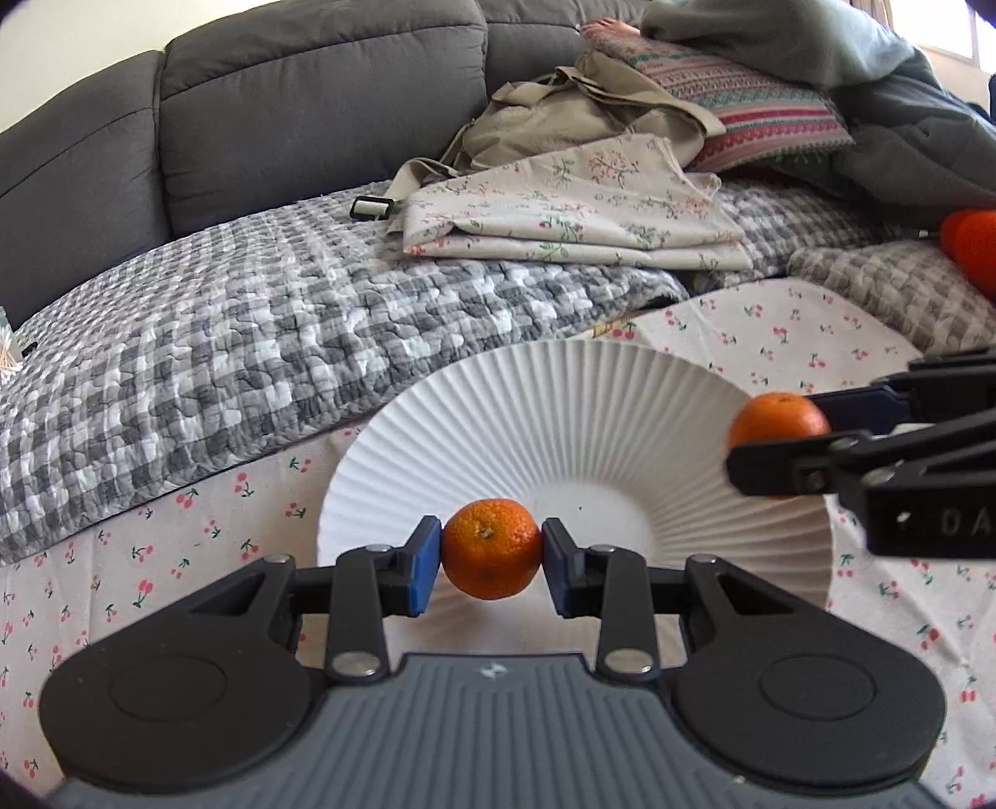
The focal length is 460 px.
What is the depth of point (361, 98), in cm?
57.3
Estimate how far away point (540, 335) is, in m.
0.305
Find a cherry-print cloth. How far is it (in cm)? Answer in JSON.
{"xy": [769, 335], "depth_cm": 30.1}
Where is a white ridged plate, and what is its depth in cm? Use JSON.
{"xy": [603, 436], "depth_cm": 23.4}
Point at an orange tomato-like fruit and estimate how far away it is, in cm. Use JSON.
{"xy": [492, 543], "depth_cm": 13.6}
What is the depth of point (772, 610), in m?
0.069
